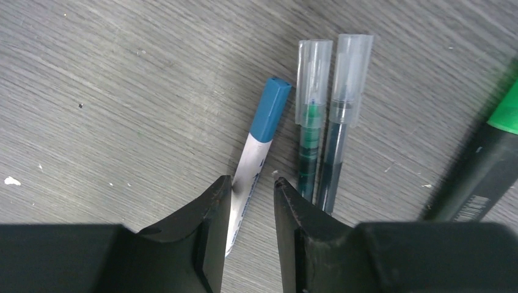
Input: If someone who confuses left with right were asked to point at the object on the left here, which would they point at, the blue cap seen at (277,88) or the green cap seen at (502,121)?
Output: The green cap.
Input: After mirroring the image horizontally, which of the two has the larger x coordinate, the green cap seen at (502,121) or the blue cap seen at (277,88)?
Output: The blue cap.
